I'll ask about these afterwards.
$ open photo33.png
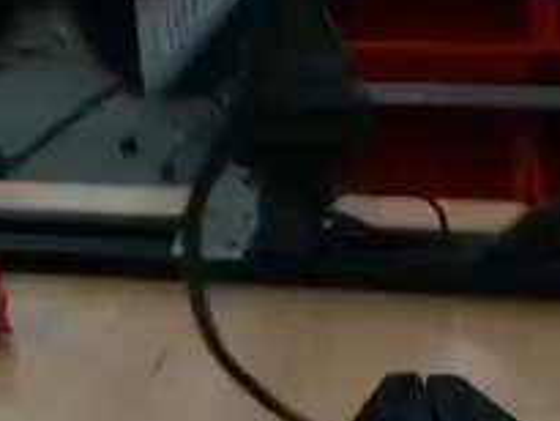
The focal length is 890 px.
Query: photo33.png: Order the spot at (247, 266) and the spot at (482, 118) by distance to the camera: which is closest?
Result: the spot at (247, 266)
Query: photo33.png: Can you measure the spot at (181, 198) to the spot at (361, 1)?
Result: 4.3 feet
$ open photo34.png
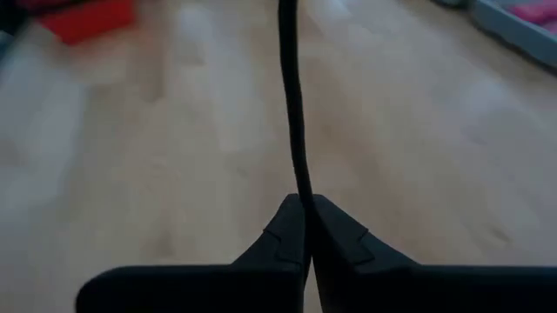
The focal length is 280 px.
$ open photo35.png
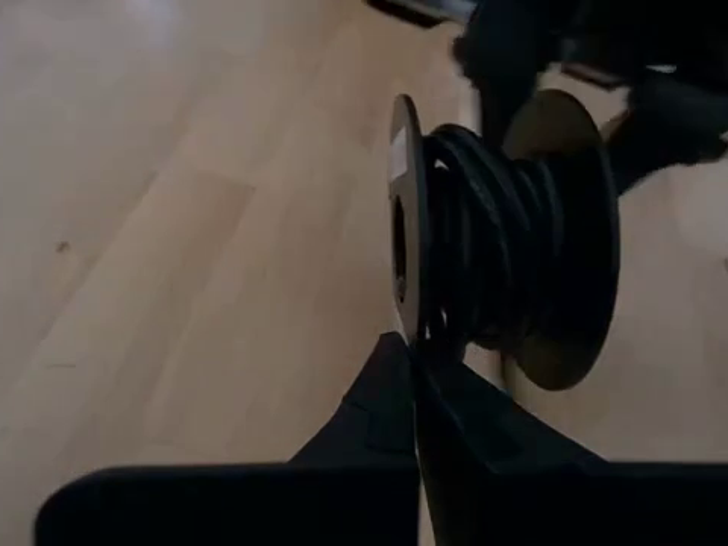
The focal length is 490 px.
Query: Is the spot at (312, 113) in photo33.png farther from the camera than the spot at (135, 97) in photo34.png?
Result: yes
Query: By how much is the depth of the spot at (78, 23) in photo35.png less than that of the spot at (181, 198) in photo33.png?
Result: 1.6 feet
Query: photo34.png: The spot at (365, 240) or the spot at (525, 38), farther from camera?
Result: the spot at (525, 38)
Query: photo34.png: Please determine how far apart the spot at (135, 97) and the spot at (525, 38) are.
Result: 1.2 feet
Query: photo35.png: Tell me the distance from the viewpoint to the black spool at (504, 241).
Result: 0.3 feet
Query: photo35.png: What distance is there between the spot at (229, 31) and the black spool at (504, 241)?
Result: 0.9 feet
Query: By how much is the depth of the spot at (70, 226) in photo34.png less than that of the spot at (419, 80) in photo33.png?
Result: 5.6 feet
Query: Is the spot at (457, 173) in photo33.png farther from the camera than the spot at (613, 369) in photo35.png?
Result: yes
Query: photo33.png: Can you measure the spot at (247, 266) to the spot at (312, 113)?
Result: 0.4 feet
